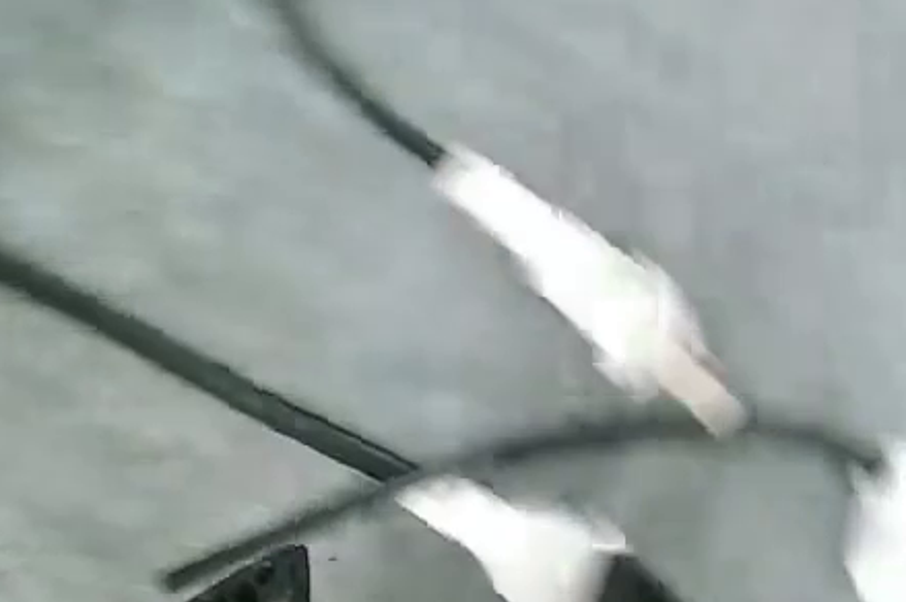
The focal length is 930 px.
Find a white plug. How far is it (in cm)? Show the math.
Pixel: (547, 248)
Edges: (563, 316), (629, 256)
Span in pixels = sqrt((629 - 563)^2 + (316 - 256)^2) = 89 px
Real span: about 1.4 cm
Depth = focal length * real span / span in pixels = 930 * 1.4 / 89 = 14.6 cm
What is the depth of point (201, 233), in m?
0.143
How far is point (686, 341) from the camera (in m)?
0.160
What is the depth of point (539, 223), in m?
0.148
